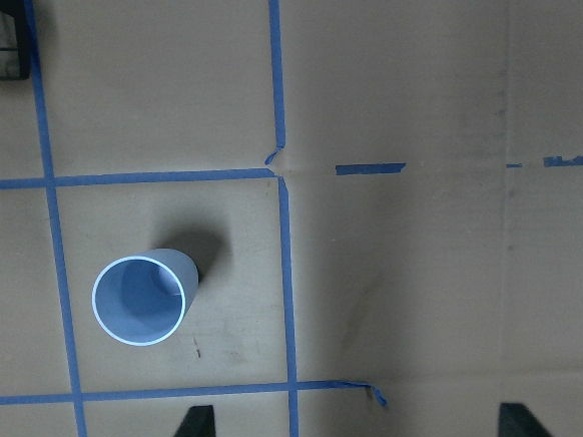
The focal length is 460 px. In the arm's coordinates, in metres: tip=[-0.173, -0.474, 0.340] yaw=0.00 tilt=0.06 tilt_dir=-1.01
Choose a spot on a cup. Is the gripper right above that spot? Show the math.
Cup: at (143, 295)
Where the gripper would land: (324, 245)
Gap right in the image ≈ -0.186 m
Gap up in the image ≈ -0.045 m
Image right, in the arm's axes = (cos(yaw), sin(yaw)) = (cos(0.00), sin(0.00)) = (1.000, 0.000)
Image up, in the arm's axes = (-sin(yaw), cos(yaw)) = (0.000, 1.000)
Move = gap right × image right + gap up × image up = -0.186 × (1.000, 0.000) + (-0.045) × (0.000, 1.000) = (-0.186, -0.045) m
Goal = tip + move = (-0.173, -0.474) + (-0.186, -0.045) = (-0.359, -0.519) m
Length of the move = √((-0.186)² + (-0.045)²) = 0.191 m
Lined up (within 0.02 m)? 0.191 ≥ 0.02, so no
